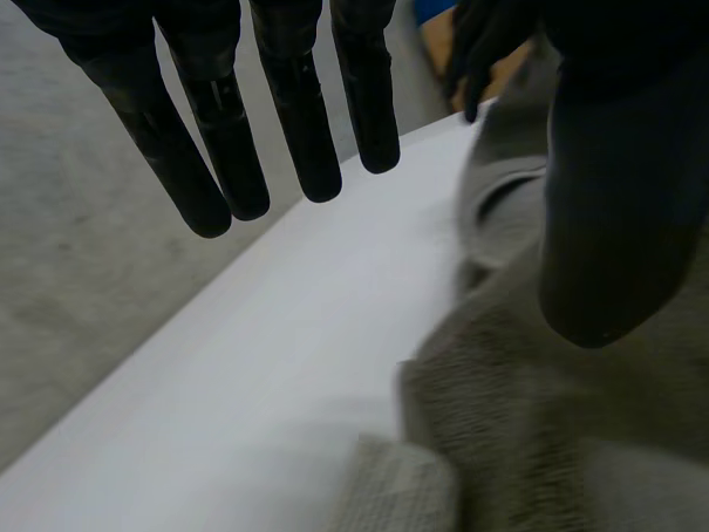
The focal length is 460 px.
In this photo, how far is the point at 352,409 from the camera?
0.288 meters

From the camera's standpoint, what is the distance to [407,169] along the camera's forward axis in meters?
0.663

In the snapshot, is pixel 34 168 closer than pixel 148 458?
No

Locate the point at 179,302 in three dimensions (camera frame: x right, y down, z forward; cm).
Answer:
(-24.4, 5.2, 64.5)

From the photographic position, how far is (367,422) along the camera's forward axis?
0.272 metres

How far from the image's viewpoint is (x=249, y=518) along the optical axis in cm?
25.6

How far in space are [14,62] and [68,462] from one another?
45.8 centimetres

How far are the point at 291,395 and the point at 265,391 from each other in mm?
32

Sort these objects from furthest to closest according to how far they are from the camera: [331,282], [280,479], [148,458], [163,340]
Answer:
[163,340] > [331,282] > [148,458] > [280,479]

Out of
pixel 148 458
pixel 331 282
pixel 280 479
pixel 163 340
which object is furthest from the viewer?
pixel 163 340

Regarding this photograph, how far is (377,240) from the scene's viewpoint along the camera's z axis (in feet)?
1.630

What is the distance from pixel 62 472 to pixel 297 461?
268 millimetres

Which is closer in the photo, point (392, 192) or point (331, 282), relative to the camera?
point (331, 282)

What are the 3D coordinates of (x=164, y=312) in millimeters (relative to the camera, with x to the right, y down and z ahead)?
(-259, 63, 627)

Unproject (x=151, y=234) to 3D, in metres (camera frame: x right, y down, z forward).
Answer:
(-0.278, -0.042, 0.633)

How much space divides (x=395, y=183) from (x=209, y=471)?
1.452 feet

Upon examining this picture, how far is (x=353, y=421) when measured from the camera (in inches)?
10.96

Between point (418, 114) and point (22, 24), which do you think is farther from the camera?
point (418, 114)

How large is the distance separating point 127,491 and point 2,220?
353mm

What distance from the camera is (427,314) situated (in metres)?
0.333

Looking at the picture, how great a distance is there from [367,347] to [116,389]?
331mm

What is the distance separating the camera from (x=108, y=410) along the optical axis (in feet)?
1.548

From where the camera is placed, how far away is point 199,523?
274 millimetres
